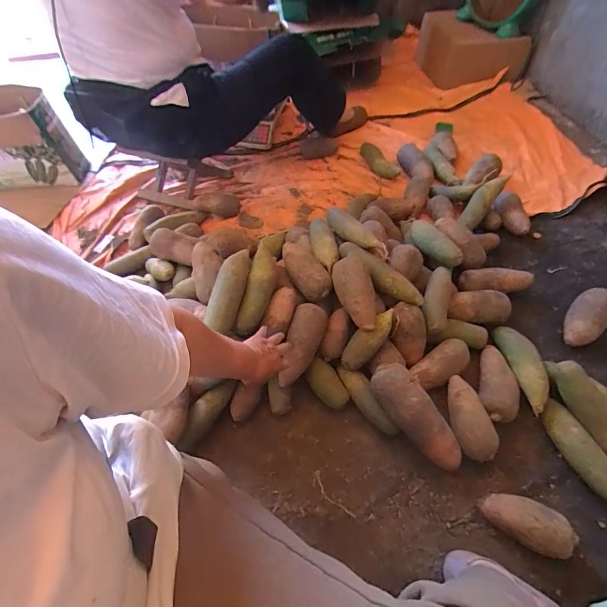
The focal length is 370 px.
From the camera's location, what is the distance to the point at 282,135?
4.417 feet

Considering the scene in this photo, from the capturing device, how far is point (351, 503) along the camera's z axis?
672mm

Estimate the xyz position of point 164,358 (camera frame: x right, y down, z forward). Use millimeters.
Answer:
(-101, 40, 267)

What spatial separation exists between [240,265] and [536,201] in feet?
2.992

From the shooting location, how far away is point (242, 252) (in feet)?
2.411

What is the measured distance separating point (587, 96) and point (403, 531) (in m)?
1.445

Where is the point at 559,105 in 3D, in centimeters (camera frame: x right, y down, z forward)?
(90.8, -70.4, 130.4)

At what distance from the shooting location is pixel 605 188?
1045 mm

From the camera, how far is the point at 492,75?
4.499 ft

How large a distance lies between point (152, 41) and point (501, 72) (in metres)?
1.256

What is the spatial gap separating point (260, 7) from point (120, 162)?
659 mm

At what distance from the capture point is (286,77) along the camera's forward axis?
0.943 meters

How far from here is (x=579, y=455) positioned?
64.6cm

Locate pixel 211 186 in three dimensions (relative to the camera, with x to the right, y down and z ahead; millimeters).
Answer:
(-299, -380, 1188)

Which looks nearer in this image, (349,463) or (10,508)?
(10,508)

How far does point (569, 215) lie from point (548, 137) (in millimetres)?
344

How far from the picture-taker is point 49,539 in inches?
7.02

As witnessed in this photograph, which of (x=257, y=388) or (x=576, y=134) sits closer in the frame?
(x=257, y=388)

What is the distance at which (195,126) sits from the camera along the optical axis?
97.0 cm

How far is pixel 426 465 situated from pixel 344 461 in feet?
0.506

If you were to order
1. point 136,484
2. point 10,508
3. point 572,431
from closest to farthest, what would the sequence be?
point 10,508, point 136,484, point 572,431

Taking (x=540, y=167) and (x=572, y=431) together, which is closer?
(x=572, y=431)

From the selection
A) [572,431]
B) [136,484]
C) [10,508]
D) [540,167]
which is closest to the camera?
[10,508]
